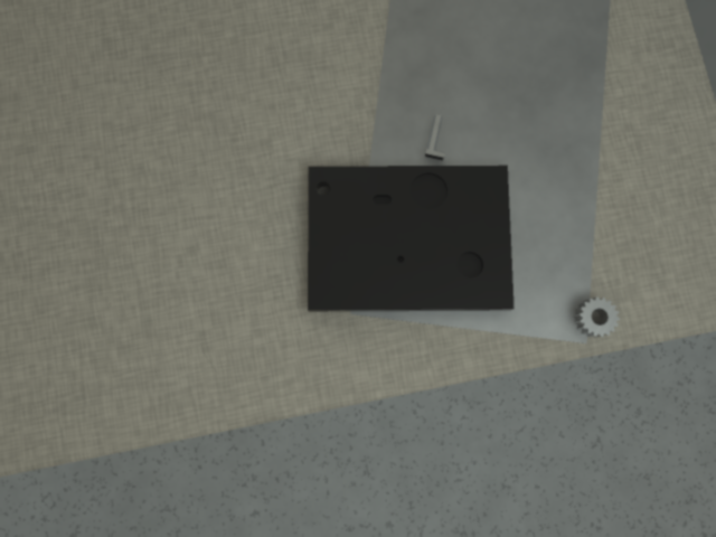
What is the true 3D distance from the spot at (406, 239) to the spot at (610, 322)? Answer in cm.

18.1

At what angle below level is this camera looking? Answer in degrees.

81

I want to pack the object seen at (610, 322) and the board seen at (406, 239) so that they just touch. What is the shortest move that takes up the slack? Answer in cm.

5.4

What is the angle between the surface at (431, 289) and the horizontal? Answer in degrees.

0

